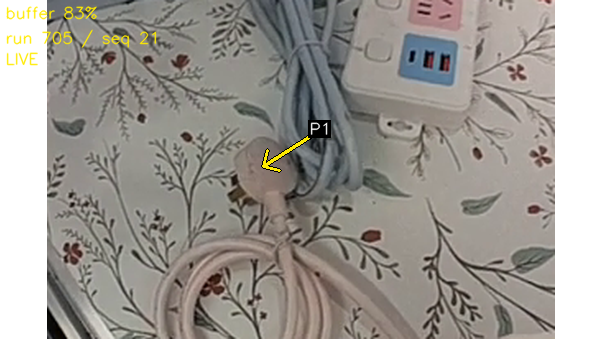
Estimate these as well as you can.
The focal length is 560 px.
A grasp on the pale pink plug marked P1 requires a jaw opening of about 1.4 inches.
